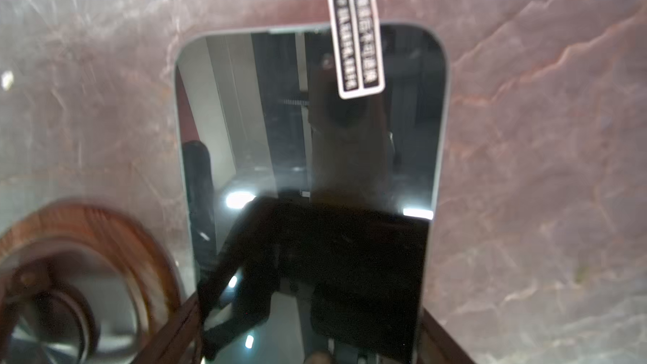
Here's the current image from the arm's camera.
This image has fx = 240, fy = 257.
Prompt: The phone stand @ (66, 292): left or right of the hand?
Response: left

Prompt: How far is it, along the gripper's heading, from the fingertips to the phone stand @ (66, 292)? Use inches. Leave out the unit.
Response: 0.3

